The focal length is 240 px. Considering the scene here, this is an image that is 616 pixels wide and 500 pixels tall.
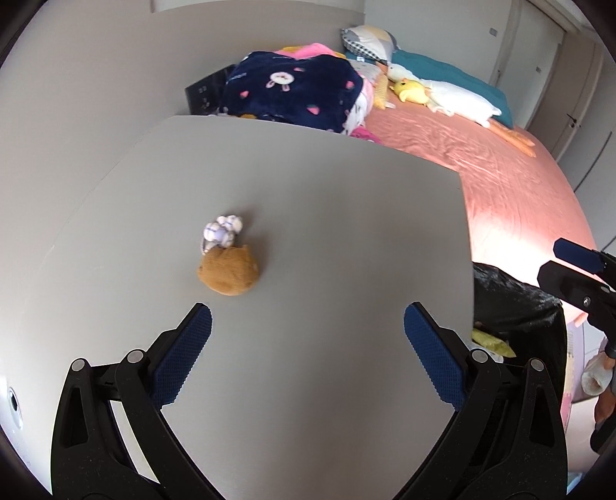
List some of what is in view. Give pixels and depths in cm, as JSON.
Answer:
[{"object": "small brown plush ball", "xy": [228, 275], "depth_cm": 14.7}, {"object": "crumpled white wrapper", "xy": [222, 233], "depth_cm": 17.8}]

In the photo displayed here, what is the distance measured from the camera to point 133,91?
225 mm

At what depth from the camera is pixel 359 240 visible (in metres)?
0.197

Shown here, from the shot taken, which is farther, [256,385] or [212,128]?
[212,128]

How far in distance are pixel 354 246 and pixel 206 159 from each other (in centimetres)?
19.9

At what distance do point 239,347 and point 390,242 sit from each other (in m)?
0.148

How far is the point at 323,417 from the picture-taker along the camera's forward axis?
0.124 metres

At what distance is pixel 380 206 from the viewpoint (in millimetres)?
219

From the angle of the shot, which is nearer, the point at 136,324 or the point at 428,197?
the point at 136,324

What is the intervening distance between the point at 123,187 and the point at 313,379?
1.004ft

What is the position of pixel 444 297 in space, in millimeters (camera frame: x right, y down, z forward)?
(112, 43, 172)

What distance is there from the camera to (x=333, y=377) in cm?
13.9

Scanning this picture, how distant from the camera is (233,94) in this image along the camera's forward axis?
38.6 centimetres

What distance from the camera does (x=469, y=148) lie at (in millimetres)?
826

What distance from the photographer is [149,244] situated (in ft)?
0.607

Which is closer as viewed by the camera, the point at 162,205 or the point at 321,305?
the point at 321,305

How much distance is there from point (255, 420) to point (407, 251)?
0.583 ft

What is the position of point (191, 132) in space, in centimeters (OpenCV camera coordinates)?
(-17.4, -16.6, 29.0)
